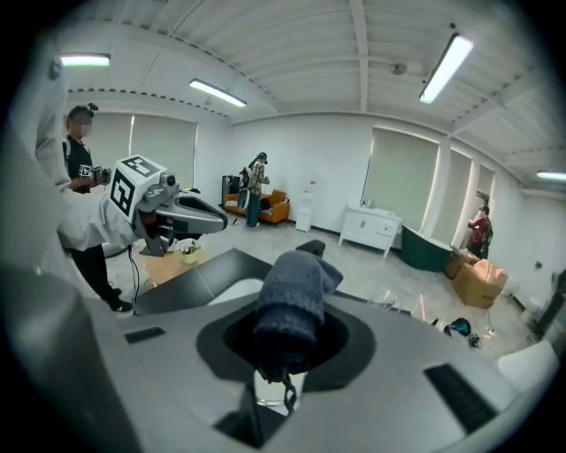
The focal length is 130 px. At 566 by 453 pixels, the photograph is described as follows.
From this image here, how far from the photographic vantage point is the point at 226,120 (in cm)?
325.7

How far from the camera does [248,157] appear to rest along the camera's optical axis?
11.238ft

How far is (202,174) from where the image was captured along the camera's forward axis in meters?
3.31

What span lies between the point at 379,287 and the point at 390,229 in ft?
3.64

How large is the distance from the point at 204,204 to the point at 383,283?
2.16 m

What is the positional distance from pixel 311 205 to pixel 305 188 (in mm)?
419

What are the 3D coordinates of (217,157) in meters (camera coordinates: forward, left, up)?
(3.532, 2.117, 2.073)

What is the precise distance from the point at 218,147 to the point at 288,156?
7.429 feet

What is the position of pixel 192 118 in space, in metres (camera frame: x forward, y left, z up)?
(2.450, 2.470, 2.802)

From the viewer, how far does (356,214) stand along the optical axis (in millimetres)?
2256

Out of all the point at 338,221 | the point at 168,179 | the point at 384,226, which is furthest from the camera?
the point at 338,221

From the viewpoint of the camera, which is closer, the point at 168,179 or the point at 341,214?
the point at 168,179

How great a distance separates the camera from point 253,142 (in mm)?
3256

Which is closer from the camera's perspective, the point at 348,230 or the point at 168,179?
the point at 168,179

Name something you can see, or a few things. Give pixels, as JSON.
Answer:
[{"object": "cloth", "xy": [297, 296]}]

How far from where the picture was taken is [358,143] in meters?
2.27

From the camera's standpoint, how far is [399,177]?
2.17 metres

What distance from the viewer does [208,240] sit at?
7.018 feet
